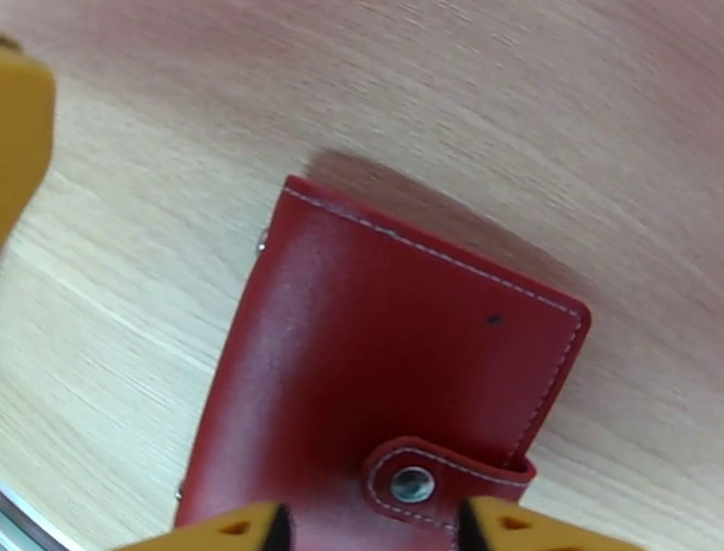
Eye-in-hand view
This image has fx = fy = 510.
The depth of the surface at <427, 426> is 107mm.
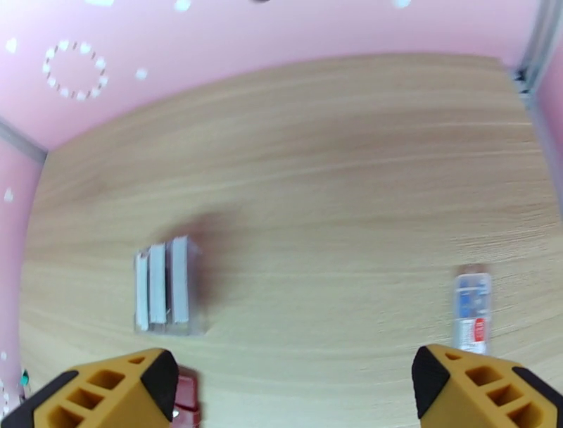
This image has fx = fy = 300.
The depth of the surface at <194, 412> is 286mm.
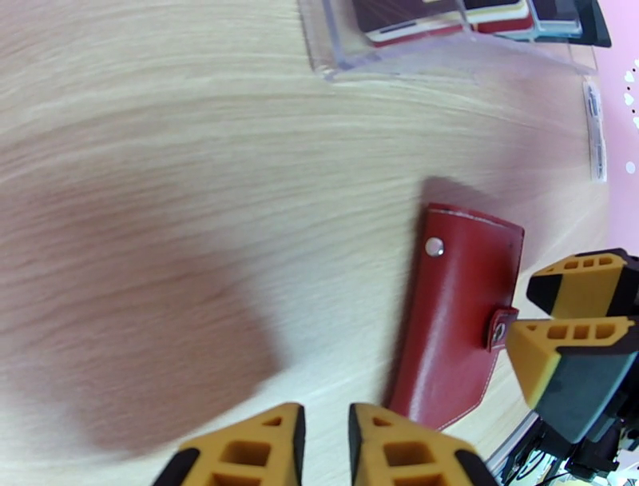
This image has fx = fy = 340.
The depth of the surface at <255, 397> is 100mm.
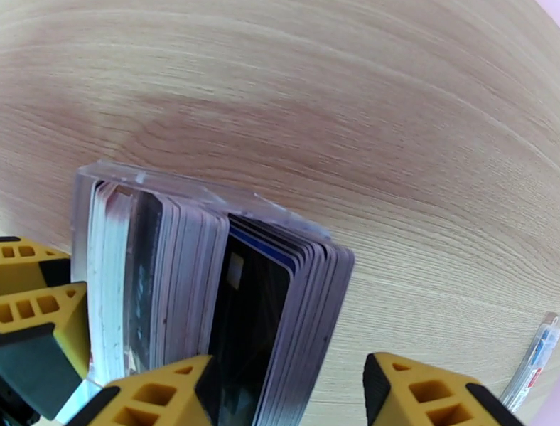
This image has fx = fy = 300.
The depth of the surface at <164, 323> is 84mm.
